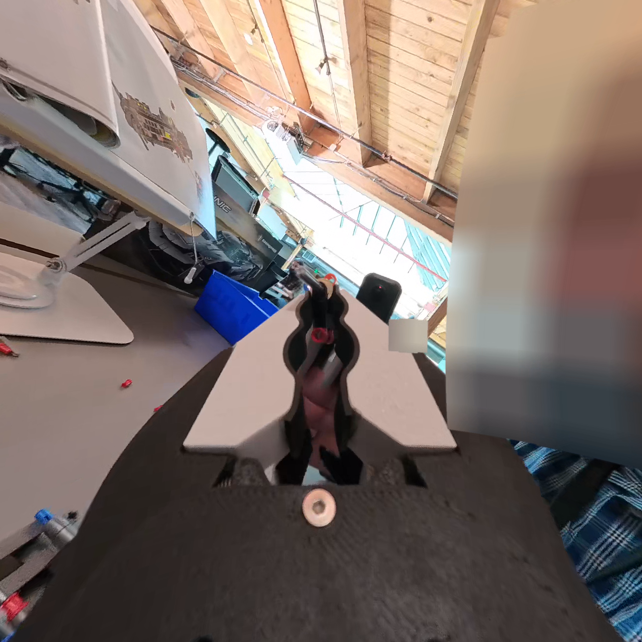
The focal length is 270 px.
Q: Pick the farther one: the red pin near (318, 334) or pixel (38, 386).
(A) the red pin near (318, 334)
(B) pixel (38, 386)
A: (B)
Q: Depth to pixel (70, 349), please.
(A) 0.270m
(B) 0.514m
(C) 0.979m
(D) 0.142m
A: (A)
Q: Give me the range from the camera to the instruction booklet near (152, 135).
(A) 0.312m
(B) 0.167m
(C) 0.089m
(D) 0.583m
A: (A)
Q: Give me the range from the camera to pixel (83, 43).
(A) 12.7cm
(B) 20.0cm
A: (B)
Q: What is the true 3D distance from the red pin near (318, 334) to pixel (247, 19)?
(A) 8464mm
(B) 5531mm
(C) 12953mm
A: (B)
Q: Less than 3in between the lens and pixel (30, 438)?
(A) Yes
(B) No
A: (B)
